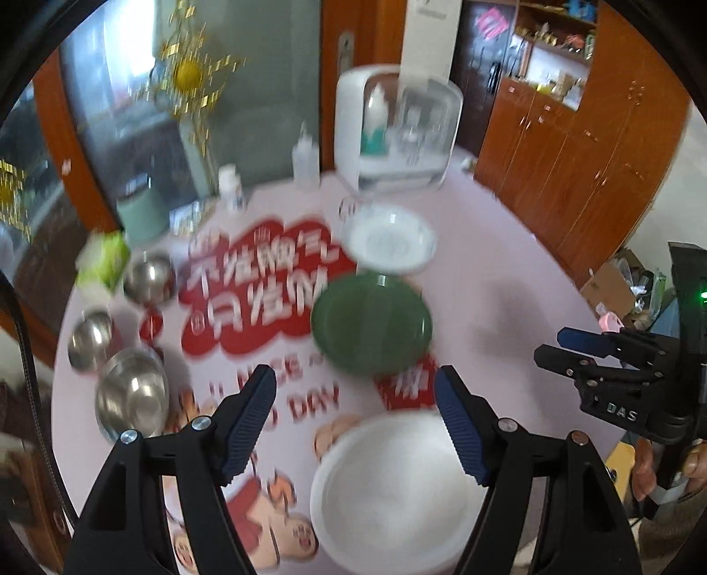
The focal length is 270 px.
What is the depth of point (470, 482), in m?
0.27
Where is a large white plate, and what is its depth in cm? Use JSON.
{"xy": [389, 491], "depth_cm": 26.5}
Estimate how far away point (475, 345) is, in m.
0.39
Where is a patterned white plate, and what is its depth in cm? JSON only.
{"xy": [389, 241], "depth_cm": 50.0}
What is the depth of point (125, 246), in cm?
45.1
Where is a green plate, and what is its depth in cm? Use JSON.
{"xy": [371, 323], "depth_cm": 39.6}
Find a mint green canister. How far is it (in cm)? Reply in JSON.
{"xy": [142, 217], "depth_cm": 44.0}
